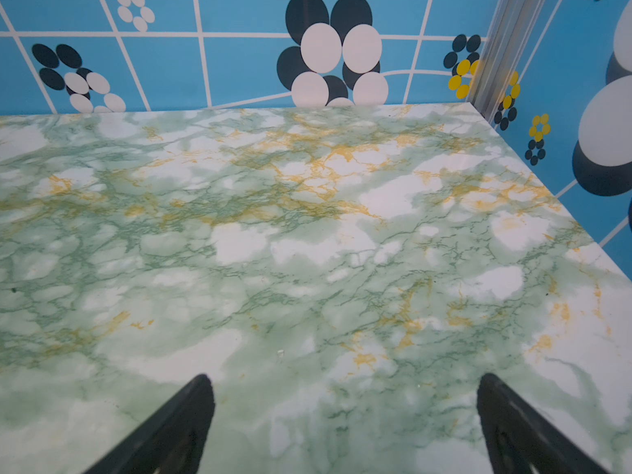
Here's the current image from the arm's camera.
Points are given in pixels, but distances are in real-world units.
The Euclidean distance from pixel (289,153) to pixel (418,166) measures 5.6 inches.
Looking through the camera, pixel (580,172) is about 10.9 inches away.
Relative to the camera, pixel (313,267) sits at a depth of 8.4 inches.
In terms of distance to the camera, between pixel (418,166) and pixel (577,413) the larger belongs to pixel (418,166).
Looking at pixel (289,153) and pixel (241,414), what sits nearer the lens is pixel (241,414).
Pixel (46,182) is at a depth of 11.2 inches.
